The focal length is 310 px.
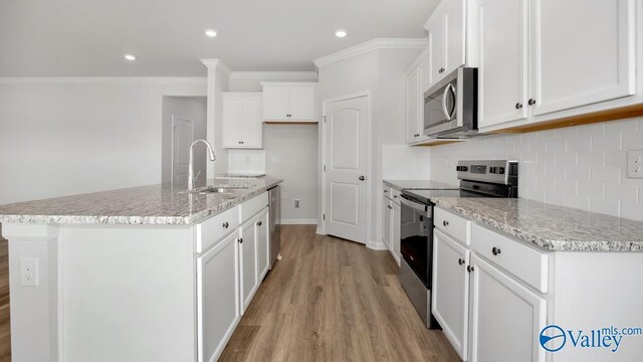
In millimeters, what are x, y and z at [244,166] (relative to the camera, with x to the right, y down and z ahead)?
(-1321, -250, 5336)

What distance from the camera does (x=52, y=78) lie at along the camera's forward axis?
564cm

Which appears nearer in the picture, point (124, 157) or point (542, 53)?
point (542, 53)

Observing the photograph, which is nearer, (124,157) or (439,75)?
(439,75)

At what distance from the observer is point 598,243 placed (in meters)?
0.88

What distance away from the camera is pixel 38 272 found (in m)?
1.23

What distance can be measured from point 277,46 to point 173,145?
10.8 ft

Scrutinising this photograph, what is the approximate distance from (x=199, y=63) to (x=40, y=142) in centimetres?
357

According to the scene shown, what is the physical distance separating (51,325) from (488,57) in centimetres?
249

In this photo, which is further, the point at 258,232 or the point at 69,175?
the point at 69,175

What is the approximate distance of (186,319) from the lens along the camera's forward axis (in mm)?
1290

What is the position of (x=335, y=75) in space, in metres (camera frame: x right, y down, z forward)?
(0.19, -1.48, 4.37)

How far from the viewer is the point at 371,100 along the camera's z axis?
3947 millimetres

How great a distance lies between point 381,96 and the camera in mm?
3918

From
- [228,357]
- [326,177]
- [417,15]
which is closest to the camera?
[228,357]

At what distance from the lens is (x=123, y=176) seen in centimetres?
578

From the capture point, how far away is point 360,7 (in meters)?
3.06

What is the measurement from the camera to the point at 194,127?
6918mm

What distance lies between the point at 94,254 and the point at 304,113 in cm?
384

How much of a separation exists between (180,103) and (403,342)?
6.16m

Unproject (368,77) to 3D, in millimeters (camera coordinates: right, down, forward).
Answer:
(601, -1325, 3994)

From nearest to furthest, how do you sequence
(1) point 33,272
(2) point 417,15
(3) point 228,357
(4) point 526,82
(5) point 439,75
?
(1) point 33,272 → (4) point 526,82 → (3) point 228,357 → (5) point 439,75 → (2) point 417,15

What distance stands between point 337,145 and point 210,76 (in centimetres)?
223
